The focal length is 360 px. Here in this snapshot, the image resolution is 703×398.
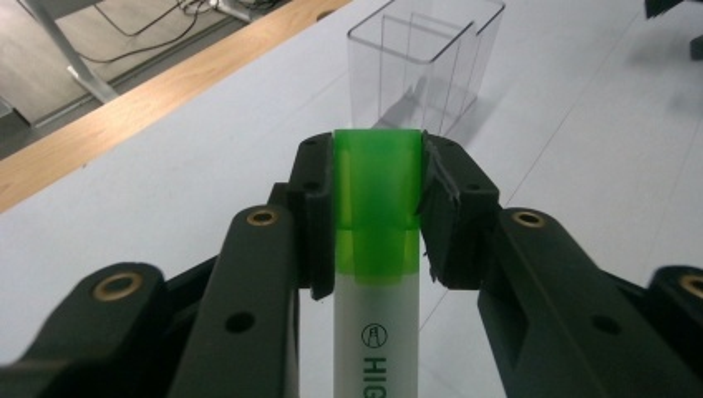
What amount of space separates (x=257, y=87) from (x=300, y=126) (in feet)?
0.26

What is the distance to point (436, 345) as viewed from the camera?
20.9cm

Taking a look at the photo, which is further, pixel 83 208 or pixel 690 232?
pixel 83 208

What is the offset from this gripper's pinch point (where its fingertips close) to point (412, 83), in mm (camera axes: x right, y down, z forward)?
(33, -69, 120)

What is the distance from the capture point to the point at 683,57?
372 mm

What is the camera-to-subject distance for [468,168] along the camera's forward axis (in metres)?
0.09

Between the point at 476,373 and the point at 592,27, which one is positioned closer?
the point at 476,373

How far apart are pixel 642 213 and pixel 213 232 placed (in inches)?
12.30

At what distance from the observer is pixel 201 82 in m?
0.41

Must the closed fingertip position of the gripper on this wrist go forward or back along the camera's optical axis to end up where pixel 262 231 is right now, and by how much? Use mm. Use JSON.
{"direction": "back", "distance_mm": 33}

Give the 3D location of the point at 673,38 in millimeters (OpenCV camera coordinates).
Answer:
(353, -176, 392)

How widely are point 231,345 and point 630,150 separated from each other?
1.167 feet

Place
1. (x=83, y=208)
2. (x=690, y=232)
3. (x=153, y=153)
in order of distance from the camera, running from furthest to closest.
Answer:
(x=153, y=153) → (x=83, y=208) → (x=690, y=232)

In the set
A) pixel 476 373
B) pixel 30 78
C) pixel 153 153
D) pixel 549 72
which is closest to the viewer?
pixel 476 373

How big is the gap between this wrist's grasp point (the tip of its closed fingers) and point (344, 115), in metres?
0.24

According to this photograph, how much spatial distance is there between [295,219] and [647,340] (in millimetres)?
66

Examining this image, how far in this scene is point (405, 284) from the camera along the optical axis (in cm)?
10.5

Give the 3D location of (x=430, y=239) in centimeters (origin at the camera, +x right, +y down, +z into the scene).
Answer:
(2.1, 1.1, 9.8)

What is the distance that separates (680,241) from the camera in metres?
0.24

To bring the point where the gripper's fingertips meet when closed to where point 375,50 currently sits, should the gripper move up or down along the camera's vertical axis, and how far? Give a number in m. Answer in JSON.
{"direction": "up", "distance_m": 0.088}

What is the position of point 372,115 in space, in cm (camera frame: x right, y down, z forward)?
(1.5, -6.3, 27.1)

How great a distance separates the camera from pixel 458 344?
0.686ft

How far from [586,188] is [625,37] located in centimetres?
24.7

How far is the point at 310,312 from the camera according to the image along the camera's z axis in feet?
0.73

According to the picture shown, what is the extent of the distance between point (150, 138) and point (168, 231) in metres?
0.11

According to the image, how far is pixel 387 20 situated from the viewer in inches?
10.29

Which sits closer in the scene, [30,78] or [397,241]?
[397,241]
